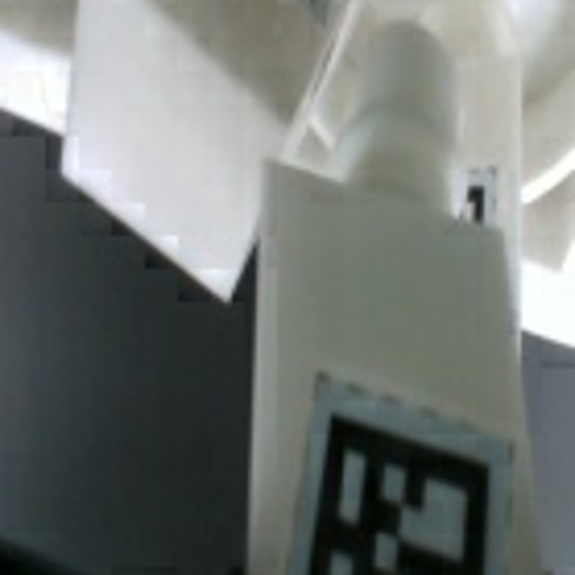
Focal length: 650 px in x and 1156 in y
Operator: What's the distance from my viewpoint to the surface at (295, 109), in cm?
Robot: I'd say 11.4 centimetres.
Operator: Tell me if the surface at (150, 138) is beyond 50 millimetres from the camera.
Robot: yes
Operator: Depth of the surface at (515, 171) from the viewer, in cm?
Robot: Close to 16.0 centimetres.
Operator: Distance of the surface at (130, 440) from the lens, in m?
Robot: Roughly 0.380 metres from the viewpoint.
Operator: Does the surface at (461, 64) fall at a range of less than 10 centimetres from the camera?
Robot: no
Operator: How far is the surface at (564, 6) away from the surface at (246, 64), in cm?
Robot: I'd say 10.9 centimetres.
